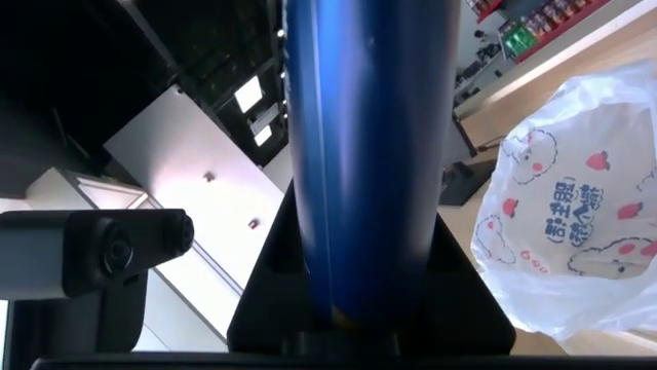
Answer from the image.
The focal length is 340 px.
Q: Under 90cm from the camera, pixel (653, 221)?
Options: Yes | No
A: Yes
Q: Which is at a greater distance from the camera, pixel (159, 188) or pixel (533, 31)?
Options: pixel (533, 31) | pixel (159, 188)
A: pixel (159, 188)
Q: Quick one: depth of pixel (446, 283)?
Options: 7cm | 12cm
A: 7cm
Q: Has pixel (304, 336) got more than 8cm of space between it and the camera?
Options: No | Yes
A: No
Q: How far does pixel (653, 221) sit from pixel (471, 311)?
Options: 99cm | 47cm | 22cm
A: 47cm
